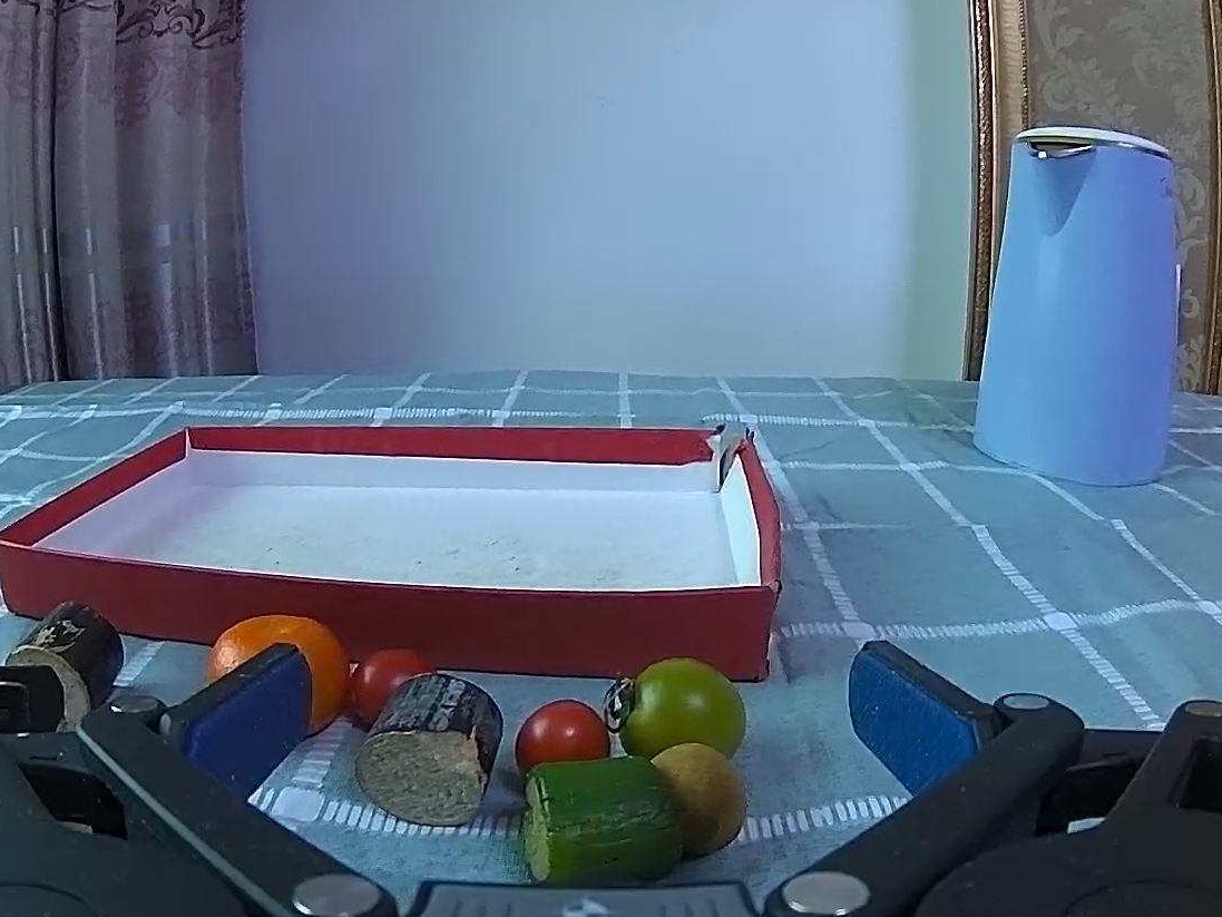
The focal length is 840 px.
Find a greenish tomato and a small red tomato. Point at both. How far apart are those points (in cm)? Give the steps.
Greenish tomato: pixel (687, 710), depth: about 21.3 cm
Small red tomato: pixel (561, 735), depth: about 20.7 cm
Offset across the image: about 3.4 cm
Depth offset = 21.3 - 20.7 = 0.6 cm
Straight-line distance = sqrt(offset across the image^2 + depth offset^2) = sqrt(3.4^2 + 0.6^2) = 3.5 cm
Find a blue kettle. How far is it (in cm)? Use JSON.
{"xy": [1077, 312], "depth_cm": 45.4}
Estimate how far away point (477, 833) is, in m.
0.20
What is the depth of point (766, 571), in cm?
28.8
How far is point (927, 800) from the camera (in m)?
0.07
